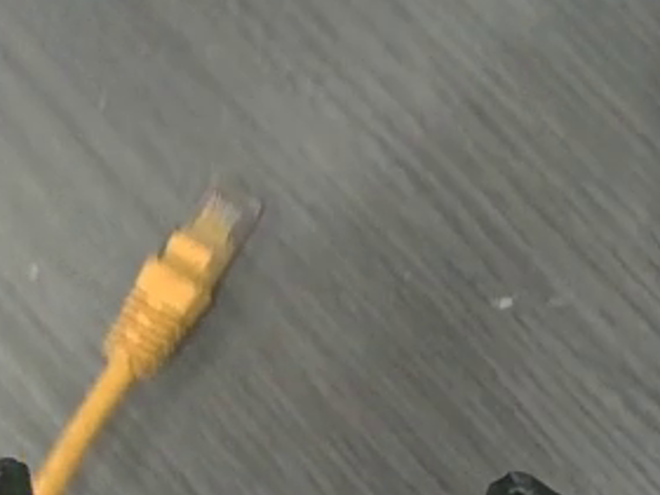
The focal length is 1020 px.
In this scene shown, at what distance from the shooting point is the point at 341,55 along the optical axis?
0.216 metres

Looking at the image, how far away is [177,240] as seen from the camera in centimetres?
21.2

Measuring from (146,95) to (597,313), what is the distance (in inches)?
4.09

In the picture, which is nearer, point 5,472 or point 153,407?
point 5,472

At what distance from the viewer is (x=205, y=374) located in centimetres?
21.3

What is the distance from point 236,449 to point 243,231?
0.046 meters

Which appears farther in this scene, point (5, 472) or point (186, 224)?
point (186, 224)

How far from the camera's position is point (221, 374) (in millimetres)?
212

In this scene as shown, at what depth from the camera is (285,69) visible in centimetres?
21.7

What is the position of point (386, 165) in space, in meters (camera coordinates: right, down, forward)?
(0.011, -0.016, 0.214)

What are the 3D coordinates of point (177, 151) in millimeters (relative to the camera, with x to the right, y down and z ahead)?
(-32, -20, 217)

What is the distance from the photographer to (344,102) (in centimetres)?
21.5

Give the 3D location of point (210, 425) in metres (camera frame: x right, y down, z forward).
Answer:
(-0.026, 0.038, 0.212)

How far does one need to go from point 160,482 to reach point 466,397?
67 mm

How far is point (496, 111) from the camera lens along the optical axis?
8.40 inches

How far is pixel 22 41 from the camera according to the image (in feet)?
0.725

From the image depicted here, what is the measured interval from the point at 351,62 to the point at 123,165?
5.2 centimetres

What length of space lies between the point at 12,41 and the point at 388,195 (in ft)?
0.286

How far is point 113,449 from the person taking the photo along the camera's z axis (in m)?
0.212
